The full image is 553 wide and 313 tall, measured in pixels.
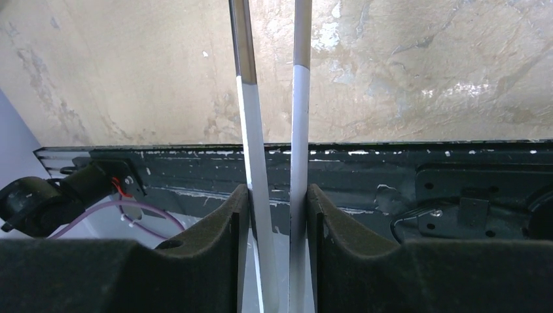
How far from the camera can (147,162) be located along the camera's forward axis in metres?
0.425

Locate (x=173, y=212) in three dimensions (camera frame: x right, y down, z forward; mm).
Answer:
(-167, 91, 458)

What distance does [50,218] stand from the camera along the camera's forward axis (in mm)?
406

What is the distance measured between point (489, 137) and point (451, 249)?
0.197m

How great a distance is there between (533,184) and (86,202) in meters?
0.553

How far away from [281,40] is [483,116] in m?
0.155

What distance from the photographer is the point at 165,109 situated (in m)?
0.346

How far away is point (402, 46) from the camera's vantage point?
186mm

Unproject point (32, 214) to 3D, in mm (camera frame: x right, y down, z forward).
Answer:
(-335, 79, 388)

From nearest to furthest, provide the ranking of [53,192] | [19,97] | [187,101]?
[187,101]
[53,192]
[19,97]

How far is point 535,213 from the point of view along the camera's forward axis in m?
0.169

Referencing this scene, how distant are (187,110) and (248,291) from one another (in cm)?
28.2

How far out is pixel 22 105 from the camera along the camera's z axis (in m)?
0.565

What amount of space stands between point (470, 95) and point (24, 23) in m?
0.556

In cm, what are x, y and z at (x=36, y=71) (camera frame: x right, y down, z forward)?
(-39.2, -13.8, 46.4)

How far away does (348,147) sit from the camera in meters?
0.244

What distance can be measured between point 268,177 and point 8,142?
0.660m

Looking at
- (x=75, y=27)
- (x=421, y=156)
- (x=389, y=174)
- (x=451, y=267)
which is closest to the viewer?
(x=451, y=267)

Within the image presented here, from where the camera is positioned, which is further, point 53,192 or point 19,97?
point 19,97

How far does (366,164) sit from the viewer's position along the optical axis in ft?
0.786

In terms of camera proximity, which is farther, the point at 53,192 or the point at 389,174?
the point at 53,192

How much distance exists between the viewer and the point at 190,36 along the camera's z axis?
0.271 metres

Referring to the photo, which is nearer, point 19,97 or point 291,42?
point 291,42
